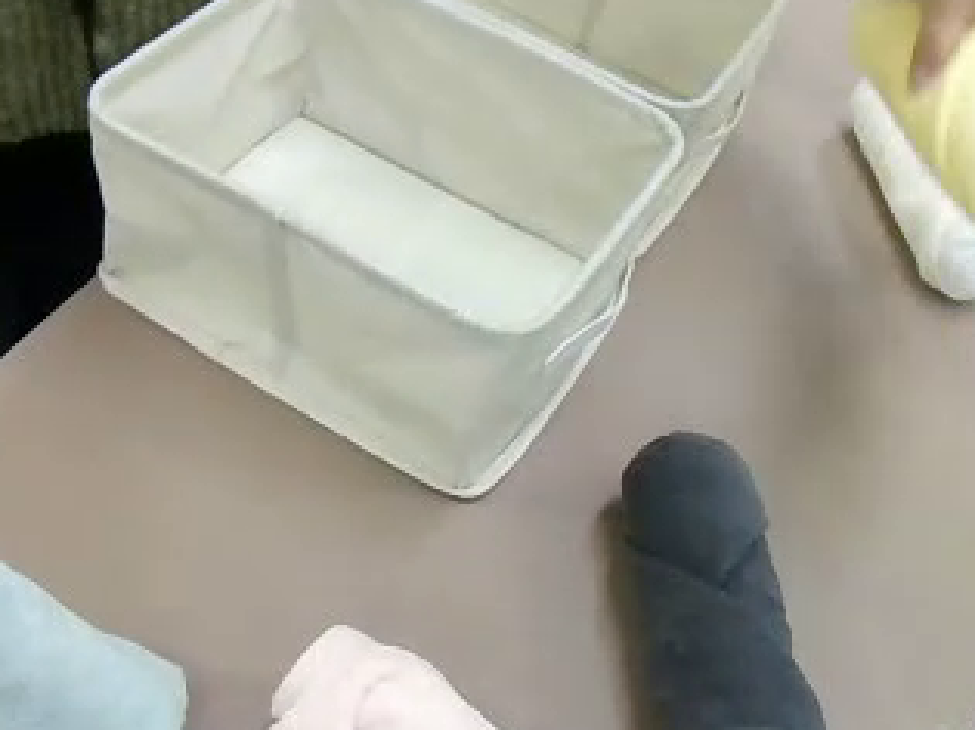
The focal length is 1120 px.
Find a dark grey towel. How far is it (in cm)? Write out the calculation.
Position in the image: (732, 706)
Edges: (639, 647), (783, 611)
Size in the image = sqrt((783 - 639)**2 + (647 - 611)**2) = 148 px
Actual size ~ 7.4 cm
Distance from the camera = focal length * actual size / size in the image = 1120 * 7.4 / 148 = 56.0 cm
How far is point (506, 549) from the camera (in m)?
0.614
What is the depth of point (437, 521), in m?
0.615
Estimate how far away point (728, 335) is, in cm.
73.6
